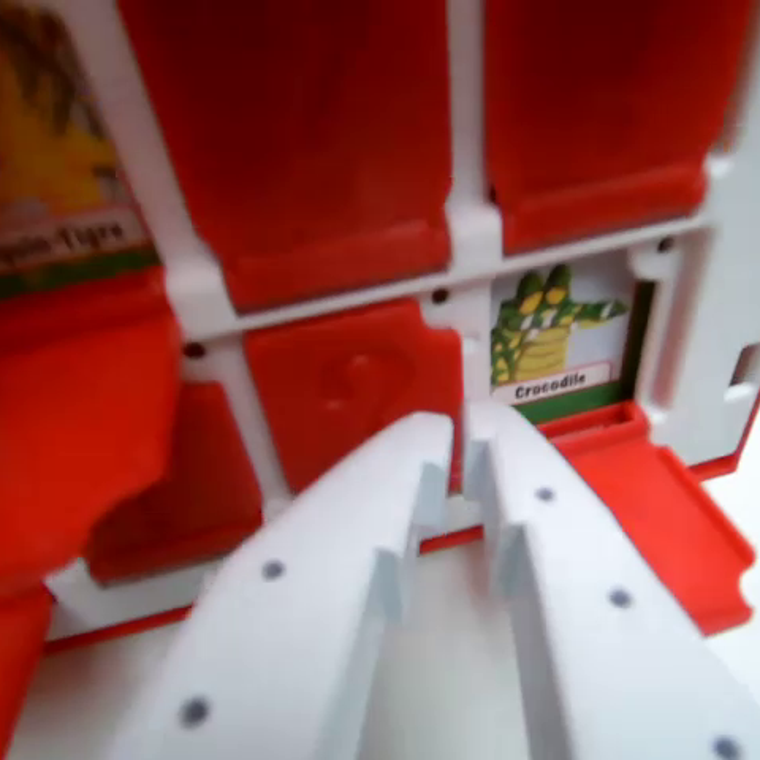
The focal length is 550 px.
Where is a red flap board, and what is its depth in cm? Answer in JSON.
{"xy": [681, 531], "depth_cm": 7.7}
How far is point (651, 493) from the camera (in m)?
0.082
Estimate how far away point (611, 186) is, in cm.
6.3
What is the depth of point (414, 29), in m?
0.052
